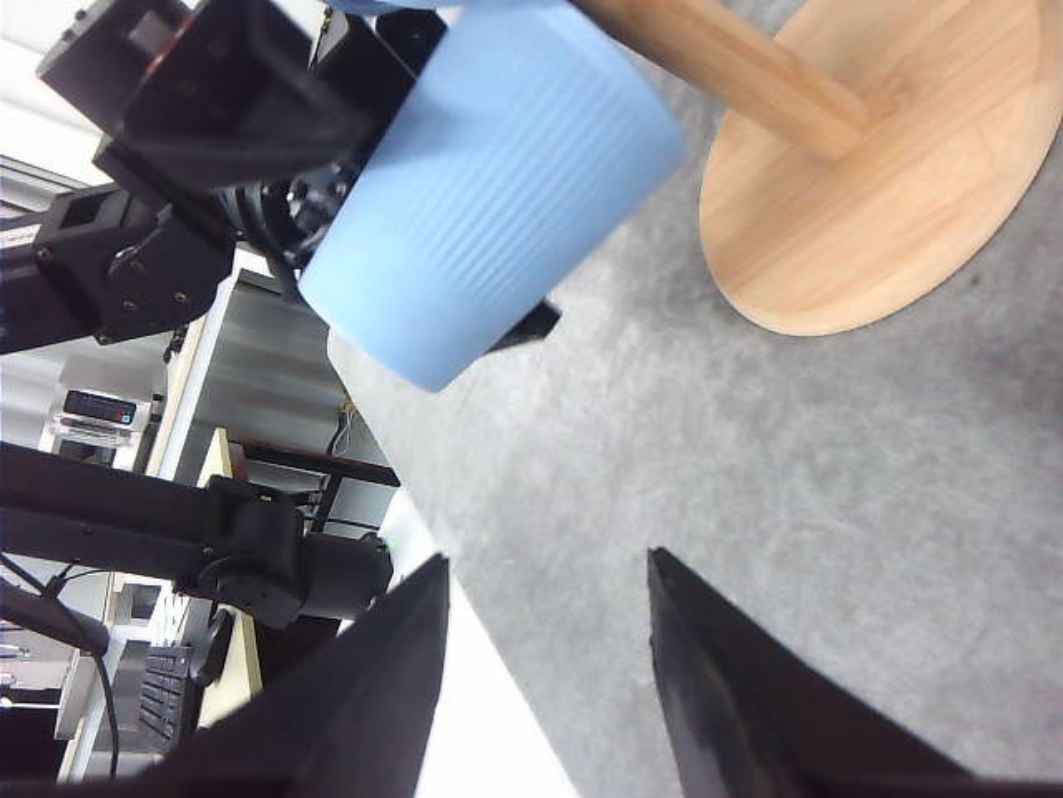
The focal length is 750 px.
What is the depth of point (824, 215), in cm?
27.7
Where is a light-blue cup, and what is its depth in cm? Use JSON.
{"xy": [529, 137], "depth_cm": 18.5}
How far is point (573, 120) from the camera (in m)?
0.182
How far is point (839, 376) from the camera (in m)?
0.269
